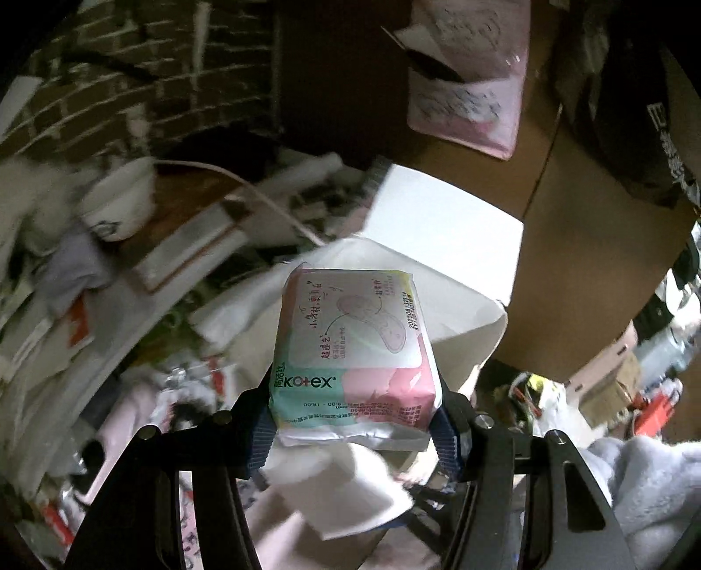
Query: Estimate the camera's range to the surface at (362, 382). In inches, please. A rough figure will do.
Result: 4 in
Query: distance camera the surface at (130, 364)
In inches, please. A rough figure will do.
Result: 10 in
Query: What's the spatial distance between the surface at (354, 389) and the surface at (172, 115) in inches? A rough figure will do.
Result: 25 in
Query: Measure the straight-line distance from the surface at (553, 407) to the surface at (481, 341). In inches, please. A rough figure will do.
Result: 34 in
Query: I need the actual distance from the surface at (551, 177) to the surface at (362, 382), not the on-screen one. In inches, please. A rough figure will do.
Result: 18 in
Query: Estimate depth: the surface at (553, 407). In inches, please. A rough figure will do.
Result: 27 in
